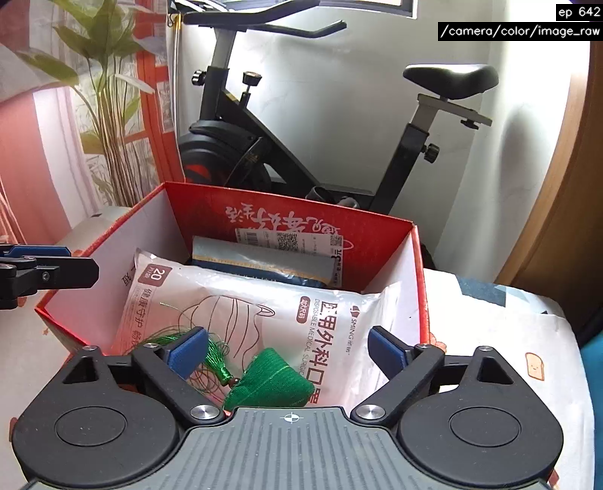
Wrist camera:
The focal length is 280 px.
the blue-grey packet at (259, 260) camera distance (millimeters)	311
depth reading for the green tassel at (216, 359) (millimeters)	229
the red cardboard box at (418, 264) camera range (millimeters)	227
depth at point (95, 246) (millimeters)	234
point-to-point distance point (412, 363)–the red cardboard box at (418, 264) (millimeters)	168
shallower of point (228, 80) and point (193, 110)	point (228, 80)
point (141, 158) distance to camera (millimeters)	601
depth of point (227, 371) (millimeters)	227
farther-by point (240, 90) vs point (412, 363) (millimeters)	765
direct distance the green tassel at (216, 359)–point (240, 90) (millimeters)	929
